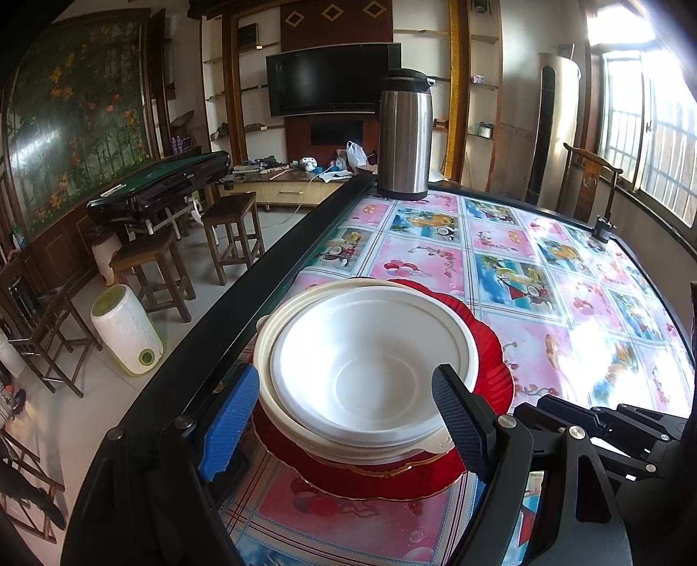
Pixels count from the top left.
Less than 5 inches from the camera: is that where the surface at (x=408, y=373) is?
no

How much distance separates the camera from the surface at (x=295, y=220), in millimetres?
2187

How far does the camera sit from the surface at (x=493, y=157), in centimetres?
177.6

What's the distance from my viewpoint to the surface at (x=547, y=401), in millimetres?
137

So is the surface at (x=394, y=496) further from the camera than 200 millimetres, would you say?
no

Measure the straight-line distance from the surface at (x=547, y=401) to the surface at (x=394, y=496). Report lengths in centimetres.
12.1

